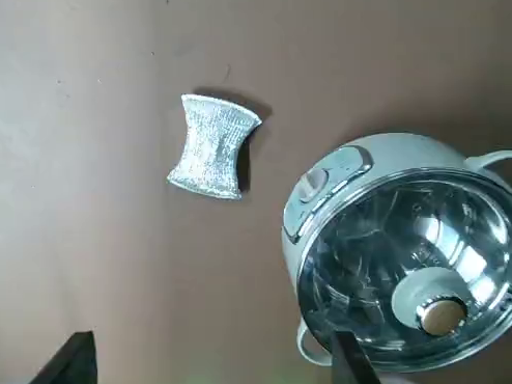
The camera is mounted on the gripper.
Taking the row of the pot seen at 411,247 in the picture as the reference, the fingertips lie below it.
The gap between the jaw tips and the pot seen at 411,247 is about 0.399 meters.
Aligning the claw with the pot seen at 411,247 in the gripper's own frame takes 0.218 meters right and 0.048 meters down.
